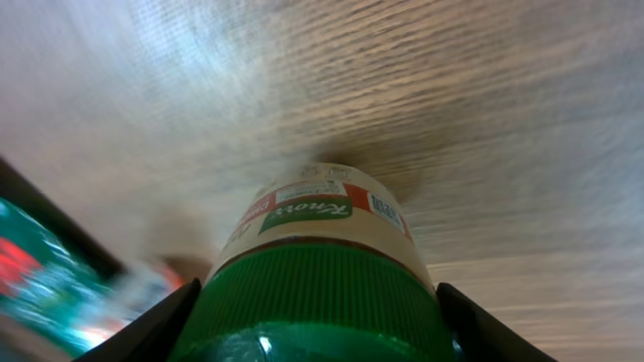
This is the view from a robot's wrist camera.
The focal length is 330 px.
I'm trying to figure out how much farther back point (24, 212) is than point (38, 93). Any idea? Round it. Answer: 4 centimetres
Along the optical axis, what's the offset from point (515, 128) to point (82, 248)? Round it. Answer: 10 centimetres
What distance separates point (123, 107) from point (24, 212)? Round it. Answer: 12 centimetres
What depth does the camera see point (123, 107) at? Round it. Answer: 16 centimetres
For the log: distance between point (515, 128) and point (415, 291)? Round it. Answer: 9 centimetres
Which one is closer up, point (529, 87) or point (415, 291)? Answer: point (415, 291)
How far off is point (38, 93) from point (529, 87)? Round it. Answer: 23 centimetres
